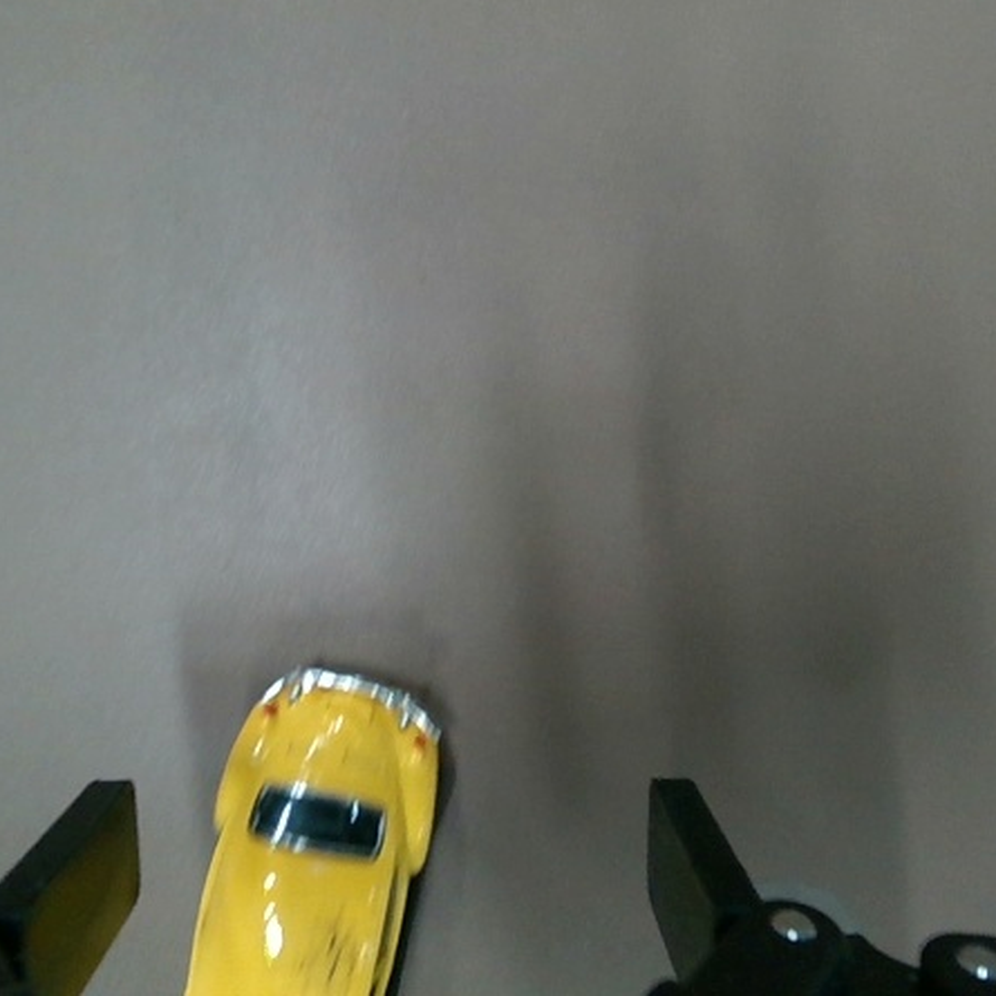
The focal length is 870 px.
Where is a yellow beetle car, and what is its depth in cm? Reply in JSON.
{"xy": [314, 840], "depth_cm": 16.7}
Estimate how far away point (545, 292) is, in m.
0.193
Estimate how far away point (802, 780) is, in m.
0.193
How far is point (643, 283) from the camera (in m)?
0.193
